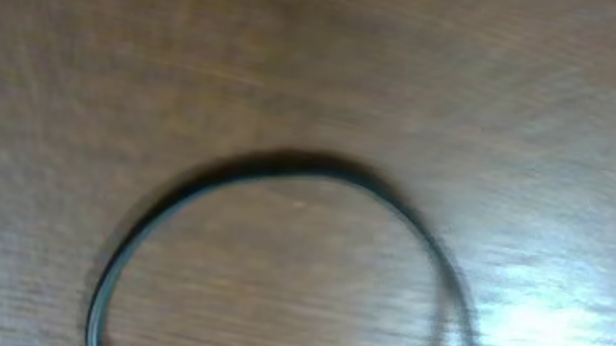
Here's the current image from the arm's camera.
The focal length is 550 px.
Depth ordering question: pixel (269,2) in front of pixel (537,237) relative to the camera? Write 1 for yes and 0 for no. -> 1
Tell me the distance from the viewpoint to pixel (556,191). [inches] -> Close to 6.0 in.
Estimate how far from the lens pixel (81,4) is. [inches] -> The camera is 4.8 in from pixel (81,4).
I'd like to know which is nearer the camera: pixel (328,19) or pixel (605,162). -> Pixel (328,19) is nearer.
